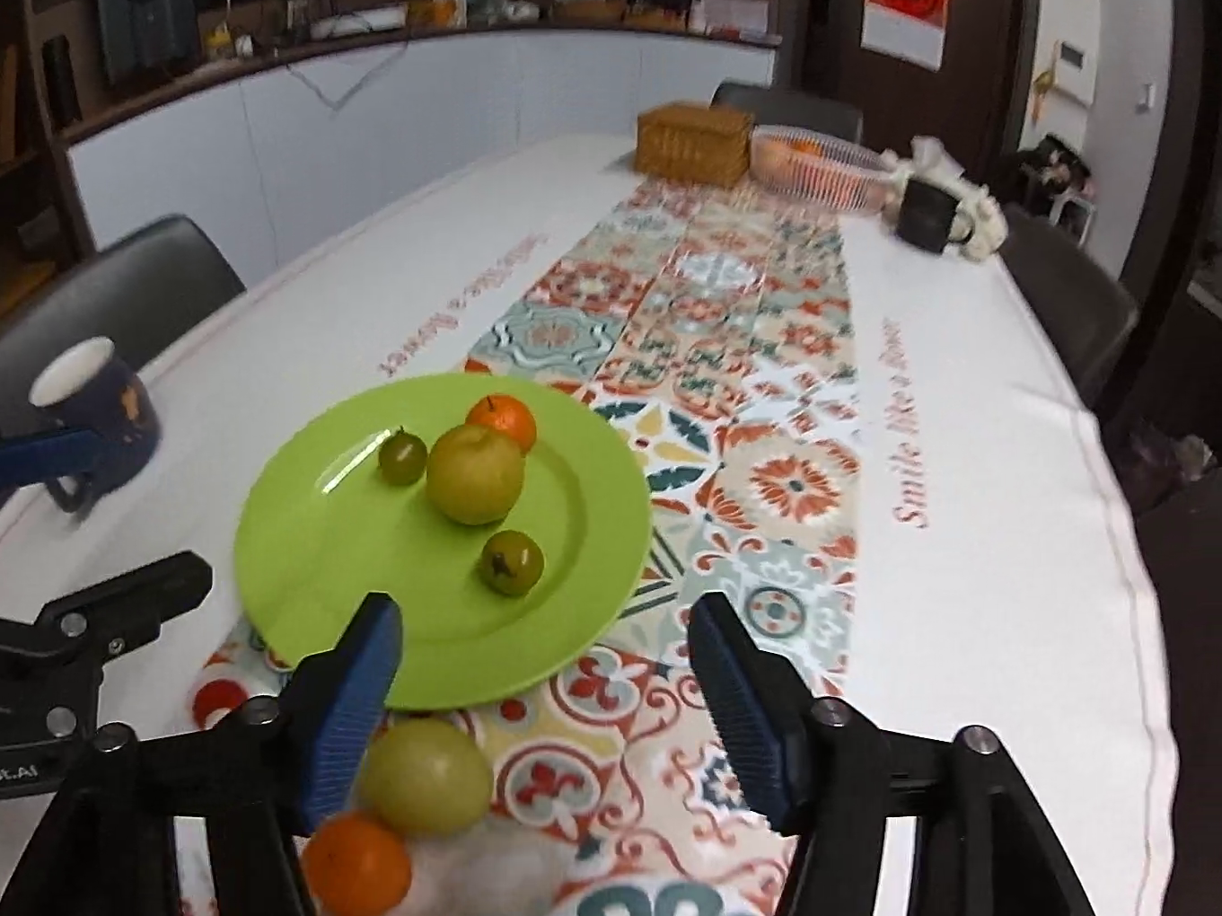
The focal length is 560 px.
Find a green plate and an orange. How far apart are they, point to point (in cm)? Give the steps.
Green plate: pixel (324, 532), depth ≈ 28.4 cm
Orange: pixel (499, 411), depth ≈ 30.3 cm
Difference across the image ≈ 11.6 cm
Depth difference = 30.3 − 28.4 = 1.9 cm
Total distance = √(difference across the image² + depth difference²) = √(11.6² + 1.9²) = 11.8 cm
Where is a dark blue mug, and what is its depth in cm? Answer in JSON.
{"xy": [90, 387], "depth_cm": 27.1}
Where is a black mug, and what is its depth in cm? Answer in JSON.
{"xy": [928, 208], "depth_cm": 58.0}
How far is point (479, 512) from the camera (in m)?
0.271
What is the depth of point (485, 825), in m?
0.184
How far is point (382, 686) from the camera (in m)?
0.104
